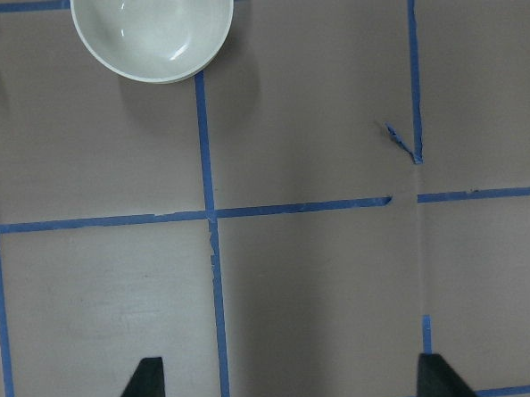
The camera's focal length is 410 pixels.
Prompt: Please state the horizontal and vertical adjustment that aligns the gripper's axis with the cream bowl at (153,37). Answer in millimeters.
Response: 124 millimeters left; 215 millimeters up.

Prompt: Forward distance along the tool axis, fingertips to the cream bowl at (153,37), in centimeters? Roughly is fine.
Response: ~31 centimeters.

